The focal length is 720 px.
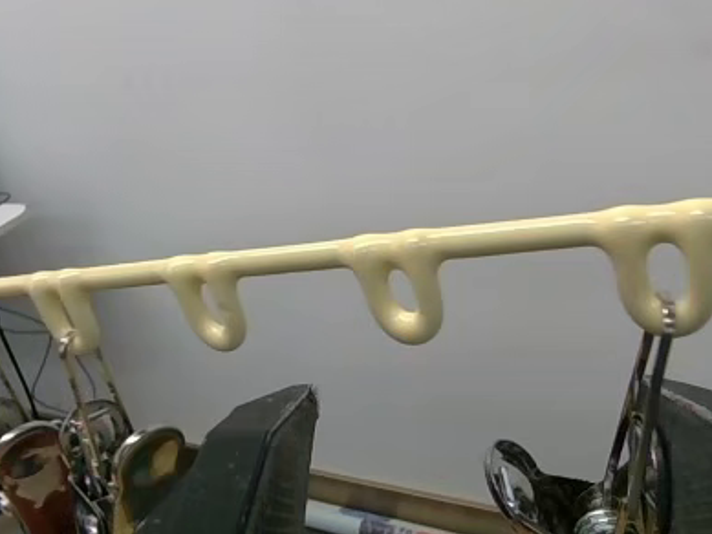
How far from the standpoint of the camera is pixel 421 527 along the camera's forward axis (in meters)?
1.119

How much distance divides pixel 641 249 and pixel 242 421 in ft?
0.179

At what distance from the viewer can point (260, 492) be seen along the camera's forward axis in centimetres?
7.3

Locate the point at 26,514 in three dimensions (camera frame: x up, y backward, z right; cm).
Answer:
(-5.7, -16.5, -7.6)

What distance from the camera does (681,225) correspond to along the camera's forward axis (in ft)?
0.279

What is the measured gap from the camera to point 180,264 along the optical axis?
0.396ft

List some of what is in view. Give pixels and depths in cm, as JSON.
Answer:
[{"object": "metal clip", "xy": [623, 531], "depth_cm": 9.8}]

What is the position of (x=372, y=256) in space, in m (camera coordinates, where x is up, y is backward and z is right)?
(0.001, -0.103, 0.003)

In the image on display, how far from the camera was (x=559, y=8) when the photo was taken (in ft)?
2.435

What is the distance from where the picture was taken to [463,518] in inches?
43.33

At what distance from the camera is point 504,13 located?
2.521 ft

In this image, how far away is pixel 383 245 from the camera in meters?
0.102
